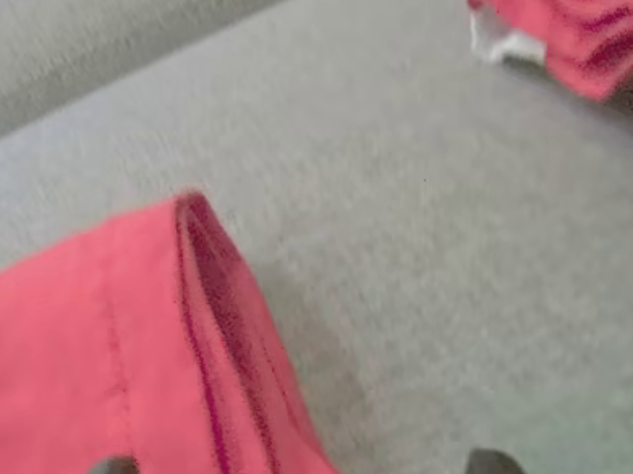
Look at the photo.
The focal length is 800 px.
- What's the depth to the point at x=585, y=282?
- About 138 mm.
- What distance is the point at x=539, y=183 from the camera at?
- About 162 mm.
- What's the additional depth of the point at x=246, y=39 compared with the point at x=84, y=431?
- About 173 mm.
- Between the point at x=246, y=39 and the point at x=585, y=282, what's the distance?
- About 179 mm.
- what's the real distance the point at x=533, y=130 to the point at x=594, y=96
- About 14 mm.
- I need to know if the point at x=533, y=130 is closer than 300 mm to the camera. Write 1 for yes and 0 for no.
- 1
